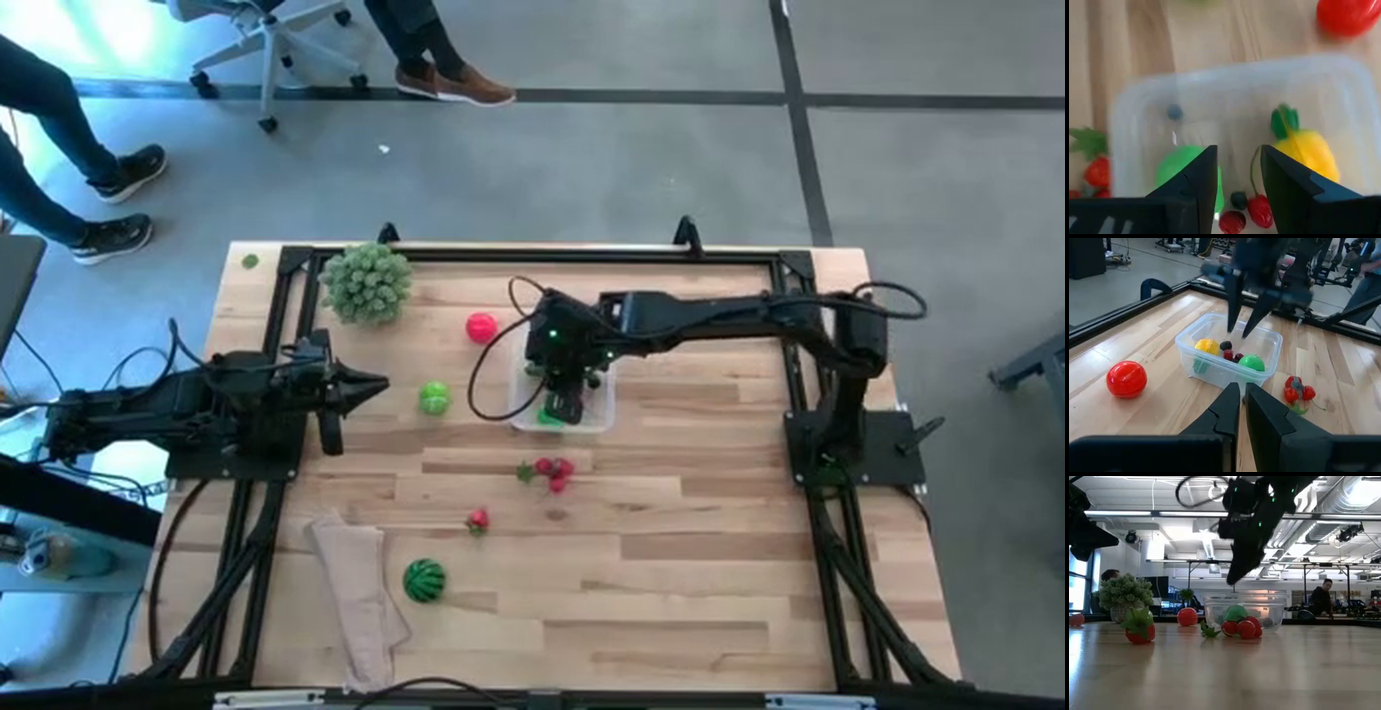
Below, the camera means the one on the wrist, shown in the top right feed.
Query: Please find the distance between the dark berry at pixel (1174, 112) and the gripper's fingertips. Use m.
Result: 0.105 m
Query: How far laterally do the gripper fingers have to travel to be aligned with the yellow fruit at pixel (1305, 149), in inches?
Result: right by 1.9 in
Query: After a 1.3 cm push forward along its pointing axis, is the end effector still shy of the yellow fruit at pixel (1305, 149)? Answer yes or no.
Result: yes
